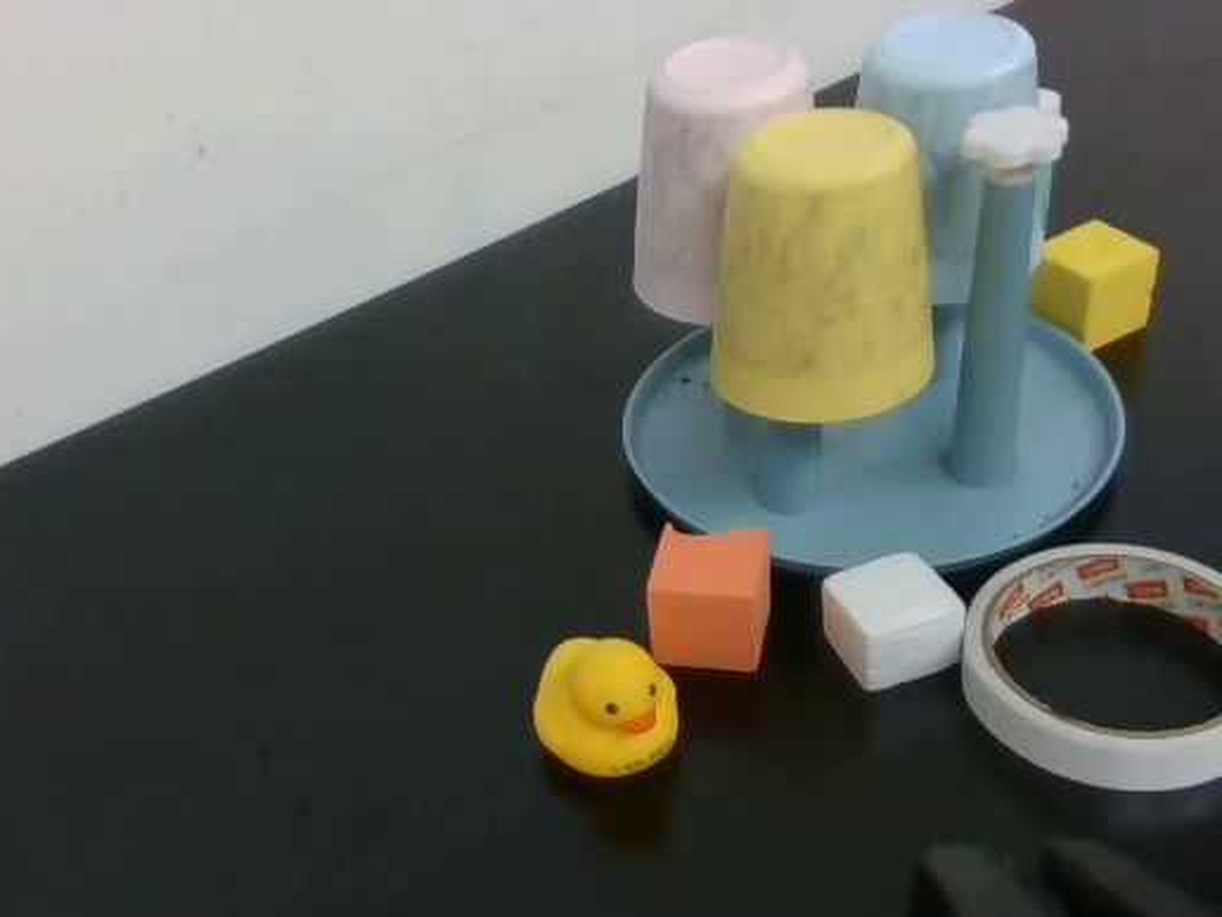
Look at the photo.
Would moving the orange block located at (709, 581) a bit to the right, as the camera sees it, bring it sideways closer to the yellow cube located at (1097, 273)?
Yes
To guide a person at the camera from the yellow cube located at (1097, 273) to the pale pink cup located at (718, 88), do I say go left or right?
Left
